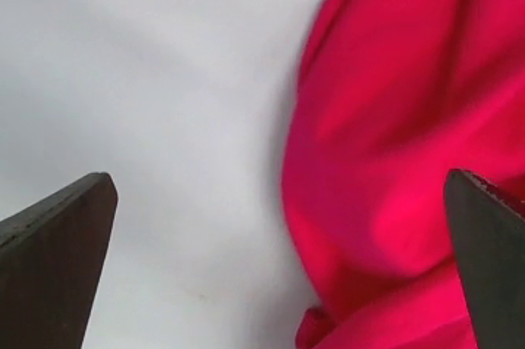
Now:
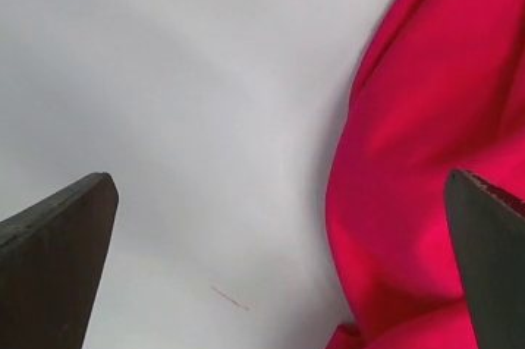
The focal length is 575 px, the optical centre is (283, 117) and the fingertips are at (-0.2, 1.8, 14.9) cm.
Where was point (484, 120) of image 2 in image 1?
[432, 97]
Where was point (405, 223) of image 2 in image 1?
[359, 206]
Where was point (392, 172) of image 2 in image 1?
[344, 156]
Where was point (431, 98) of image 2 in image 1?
[378, 79]
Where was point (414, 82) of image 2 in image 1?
[358, 64]
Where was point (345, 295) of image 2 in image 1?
[310, 280]
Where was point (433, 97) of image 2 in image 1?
[379, 78]
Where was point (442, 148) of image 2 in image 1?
[393, 128]
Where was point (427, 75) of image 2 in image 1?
[371, 56]
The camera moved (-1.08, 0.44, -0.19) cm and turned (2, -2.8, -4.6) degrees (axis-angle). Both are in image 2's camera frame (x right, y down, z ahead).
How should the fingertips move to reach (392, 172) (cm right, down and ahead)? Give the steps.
In image 1: (344, 156)
Lens distortion: small
Corrected for the turn = (344, 156) rotated by (-2, 2.8, 4.6) degrees = (369, 182)
Disparity in x = 369 - 392 = -23 px
Pixels from centre = 369 - 283 = 86 px
Depth = (focal length × move right - pixels from centre × move ahead) / disparity = (575 × (-1.08) - 86 × (-0.19)) / (-23) = (-621 - (-16.34)) / (-23) = -604.66 / (-23) = 26.3 cm
Right of the camera = (x - centre x) × depth / focal length = (392 - 283) × 26.3 / 575 = 5.0 cm
Down from the camera = (y - centre y) × depth / focal length = (172 - 117) × 26.3 / 575 = 2.5 cm
Offset = (right, down, depth) - fingertips = (5.0, 2.5, 26.3) - (-0.2, 1.8, 14.9) = (5.2, 0.7, 11.4) cm
Is that point where the fingertips would close? no
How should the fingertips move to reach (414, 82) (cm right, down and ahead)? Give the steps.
In image 1: (358, 64)
Lens distortion: small
Corrected for the turn = (358, 64) rotated by (-2, 2.8, 4.6) degrees = (390, 91)
Disparity in x = 390 - 414 = -24 px
Pixels from centre = 390 - 283 = 107 px
Depth = (focal length × move right - pixels from centre × move ahead) / disparity = (575 × (-1.08) - 107 × (-0.19)) / (-24) = (-621 - (-20.33)) / (-24) = -600.67 / (-24) = 25.0 cm
Right of the camera = (x - centre x) × depth / focal length = (414 - 283) × 25.0 / 575 = 5.7 cm
Down from the camera = (y - centre y) × depth / focal length = (82 - 117) × 25.0 / 575 = -1.5 cm
Offset = (right, down, depth) - fingertips = (5.7, -1.5, 25.0) - (-0.2, 1.8, 14.9) = (5.9, -3.3, 10.1) cm
Is that point where the fingertips would close? no
